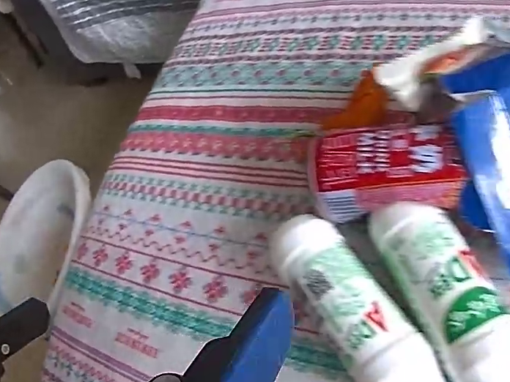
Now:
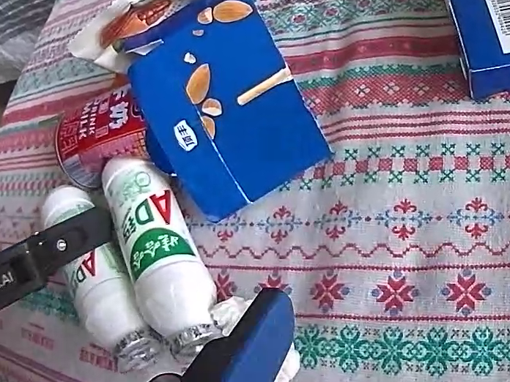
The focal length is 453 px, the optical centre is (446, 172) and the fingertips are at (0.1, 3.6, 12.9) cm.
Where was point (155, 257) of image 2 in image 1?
[483, 317]
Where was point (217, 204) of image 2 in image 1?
out of view
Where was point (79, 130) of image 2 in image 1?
[358, 163]
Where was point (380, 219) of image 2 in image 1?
out of view
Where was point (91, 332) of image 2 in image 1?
out of view
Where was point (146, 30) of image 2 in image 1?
[450, 71]
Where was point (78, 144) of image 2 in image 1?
[357, 178]
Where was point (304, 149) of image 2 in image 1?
out of view
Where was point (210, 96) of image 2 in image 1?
out of view
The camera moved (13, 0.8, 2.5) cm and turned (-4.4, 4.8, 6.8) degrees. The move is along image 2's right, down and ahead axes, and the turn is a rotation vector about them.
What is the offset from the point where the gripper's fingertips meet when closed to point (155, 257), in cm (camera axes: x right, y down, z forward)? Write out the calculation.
Same point in image 1: (483, 317)
Lens distortion: too large to triangulate
Depth: about 15.9 cm
Right of the camera: about -12.2 cm
Down from the camera: about 3.5 cm
From the fingertips = (right, down, depth) - fingertips = (-12.2, 3.5, 15.9) - (0.1, 3.6, 12.9) = (-12.3, -0.1, 3.0) cm
Between the fingers? no
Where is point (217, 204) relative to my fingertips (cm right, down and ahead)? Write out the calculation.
Same point in image 1: out of view, so can't triangulate
Depth: about 18.8 cm
Right of the camera: about -10.5 cm
Down from the camera: about 1.4 cm
From the fingertips = (right, down, depth) - fingertips = (-10.5, 1.4, 18.8) - (0.1, 3.6, 12.9) = (-10.6, -2.2, 5.9) cm
Between the fingers? no
